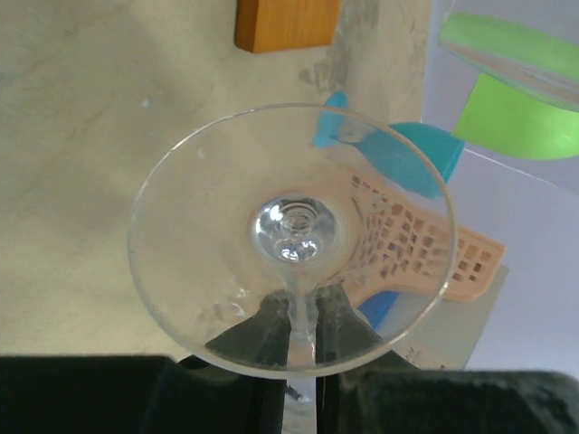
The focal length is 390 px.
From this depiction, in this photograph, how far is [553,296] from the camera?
800 mm

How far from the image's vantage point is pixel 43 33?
0.20 metres

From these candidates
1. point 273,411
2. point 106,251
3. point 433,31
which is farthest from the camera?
point 433,31

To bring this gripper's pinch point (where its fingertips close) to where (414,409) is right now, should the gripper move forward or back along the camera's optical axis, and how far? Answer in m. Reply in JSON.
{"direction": "back", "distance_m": 0.117}

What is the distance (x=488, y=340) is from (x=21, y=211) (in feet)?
2.83

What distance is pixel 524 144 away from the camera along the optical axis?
27.2 cm

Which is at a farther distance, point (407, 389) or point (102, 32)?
point (102, 32)

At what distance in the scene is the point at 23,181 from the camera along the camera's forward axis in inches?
8.73

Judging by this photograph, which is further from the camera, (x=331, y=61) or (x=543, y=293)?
(x=543, y=293)

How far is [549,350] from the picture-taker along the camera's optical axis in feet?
2.50

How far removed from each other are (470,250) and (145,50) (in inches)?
19.06

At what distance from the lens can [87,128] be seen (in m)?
0.24

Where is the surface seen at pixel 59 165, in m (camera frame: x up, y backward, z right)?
(0.029, -0.234, -0.129)

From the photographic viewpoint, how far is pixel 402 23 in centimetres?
55.9

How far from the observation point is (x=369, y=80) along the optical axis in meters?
0.55

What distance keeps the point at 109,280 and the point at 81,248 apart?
4.5 centimetres

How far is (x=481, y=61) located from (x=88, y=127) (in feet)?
0.70

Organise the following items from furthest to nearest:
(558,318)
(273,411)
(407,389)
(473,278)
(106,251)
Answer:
(558,318)
(473,278)
(106,251)
(273,411)
(407,389)

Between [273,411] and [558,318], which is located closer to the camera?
[273,411]

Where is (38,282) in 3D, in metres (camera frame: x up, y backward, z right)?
(-0.041, -0.259, -0.156)

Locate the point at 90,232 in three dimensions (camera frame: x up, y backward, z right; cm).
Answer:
(-1.1, -27.4, -13.1)

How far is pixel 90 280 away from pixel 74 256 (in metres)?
0.03

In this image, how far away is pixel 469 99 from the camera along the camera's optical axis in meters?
0.27

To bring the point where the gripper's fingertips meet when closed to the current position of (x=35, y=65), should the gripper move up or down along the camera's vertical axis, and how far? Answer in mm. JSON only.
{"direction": "up", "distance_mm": 99}

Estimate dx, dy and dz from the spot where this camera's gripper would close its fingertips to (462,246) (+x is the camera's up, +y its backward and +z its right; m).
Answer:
(-0.017, -0.399, 0.246)

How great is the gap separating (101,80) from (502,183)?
94.9cm

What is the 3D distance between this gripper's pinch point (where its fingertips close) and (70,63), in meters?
0.17
